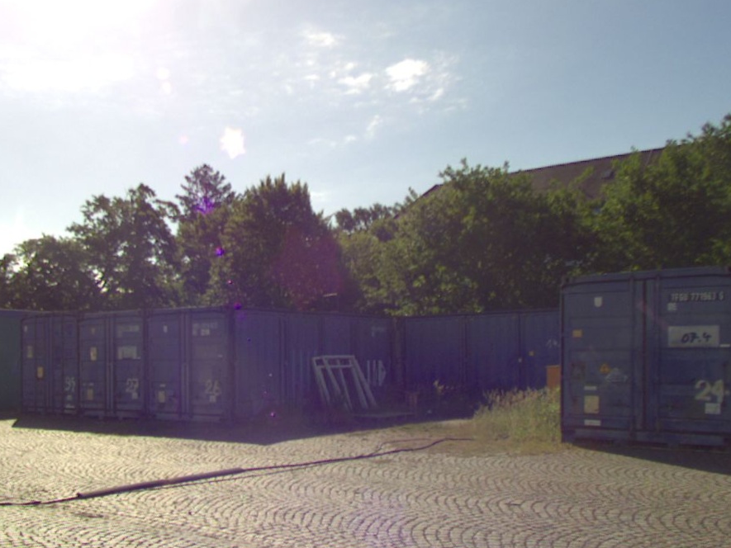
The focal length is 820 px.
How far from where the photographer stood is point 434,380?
2254 cm

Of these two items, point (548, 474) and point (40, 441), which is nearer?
point (548, 474)

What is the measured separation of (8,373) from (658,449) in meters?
18.3

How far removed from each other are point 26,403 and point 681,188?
25.2 meters

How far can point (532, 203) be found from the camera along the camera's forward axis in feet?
120

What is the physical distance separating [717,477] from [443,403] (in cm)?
1088

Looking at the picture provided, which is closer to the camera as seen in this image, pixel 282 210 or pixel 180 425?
pixel 180 425

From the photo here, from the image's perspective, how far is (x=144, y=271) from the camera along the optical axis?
175 ft

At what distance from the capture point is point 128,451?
1322 cm

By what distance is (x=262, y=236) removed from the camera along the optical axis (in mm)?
50010

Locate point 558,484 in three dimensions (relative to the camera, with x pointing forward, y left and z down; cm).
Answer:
(970, -219, 236)

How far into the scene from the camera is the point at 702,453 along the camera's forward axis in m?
12.3

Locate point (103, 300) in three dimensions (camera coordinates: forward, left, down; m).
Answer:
(55.19, 18.11, 1.68)

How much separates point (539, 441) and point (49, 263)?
45.9 metres

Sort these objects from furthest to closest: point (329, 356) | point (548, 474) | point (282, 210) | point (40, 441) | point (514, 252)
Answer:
1. point (282, 210)
2. point (514, 252)
3. point (329, 356)
4. point (40, 441)
5. point (548, 474)

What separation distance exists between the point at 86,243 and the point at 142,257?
4.11m

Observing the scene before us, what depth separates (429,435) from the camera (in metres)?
15.7

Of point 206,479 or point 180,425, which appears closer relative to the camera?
point 206,479

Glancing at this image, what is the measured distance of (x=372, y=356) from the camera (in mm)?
22212

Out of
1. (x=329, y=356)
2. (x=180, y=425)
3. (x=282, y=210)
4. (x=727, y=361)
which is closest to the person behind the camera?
(x=727, y=361)

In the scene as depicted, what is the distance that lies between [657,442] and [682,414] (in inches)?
21.2

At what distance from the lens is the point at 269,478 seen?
10.3 m

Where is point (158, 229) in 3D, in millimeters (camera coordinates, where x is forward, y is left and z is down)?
(54142, 13859, -2983)
